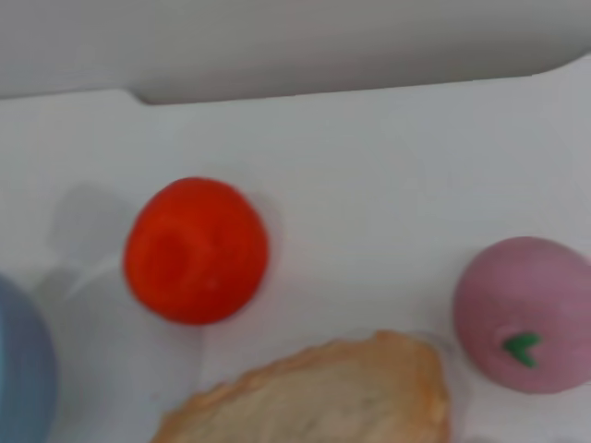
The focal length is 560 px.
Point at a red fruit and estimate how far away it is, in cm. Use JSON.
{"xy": [196, 250], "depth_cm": 30.4}
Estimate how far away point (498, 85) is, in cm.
34.0
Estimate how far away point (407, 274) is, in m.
0.299
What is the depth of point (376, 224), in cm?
32.4
